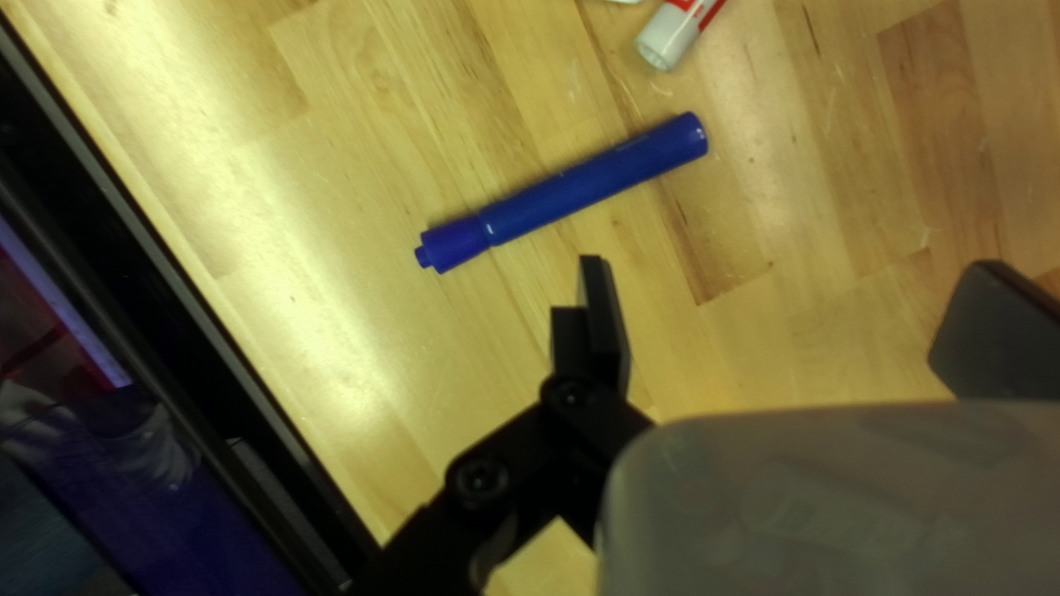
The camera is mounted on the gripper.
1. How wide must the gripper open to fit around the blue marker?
16 mm
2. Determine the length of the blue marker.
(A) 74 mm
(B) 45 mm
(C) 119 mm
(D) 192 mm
C
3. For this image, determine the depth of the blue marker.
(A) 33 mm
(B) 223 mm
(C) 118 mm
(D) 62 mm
B
